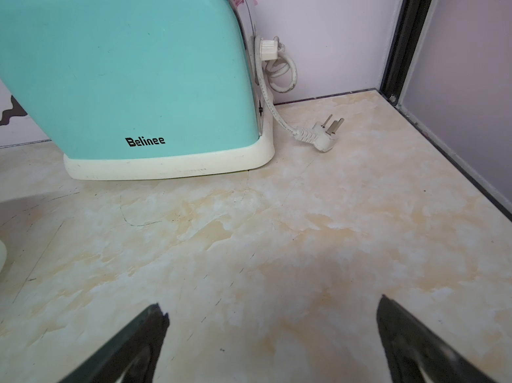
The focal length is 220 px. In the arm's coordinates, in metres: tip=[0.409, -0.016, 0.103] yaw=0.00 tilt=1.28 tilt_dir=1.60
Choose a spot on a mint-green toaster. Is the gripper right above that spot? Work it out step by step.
Mint-green toaster: at (126, 78)
Going straight down, the gripper lands at: (284, 365)
Error right in the picture ≈ -0.138 m
Error up in the picture ≈ 0.189 m
Picture right, in the arm's axes = (cos(yaw), sin(yaw)) = (cos(0.00), sin(0.00)) = (1.000, 0.000)
Picture up, in the arm's axes = (-sin(yaw), cos(yaw)) = (0.000, 1.000)
Move = error right × picture right + error up × picture up = -0.138 × (1.000, 0.000) + 0.189 × (0.000, 1.000) = (-0.138, 0.189) m
Target = tip + move = (0.409, -0.016) + (-0.138, 0.189) = (0.271, 0.173) m
Length of the move = √((-0.138)² + 0.189²) = 0.234 m
Lined up (within 0.02 m)? 0.234 ≥ 0.02, so no
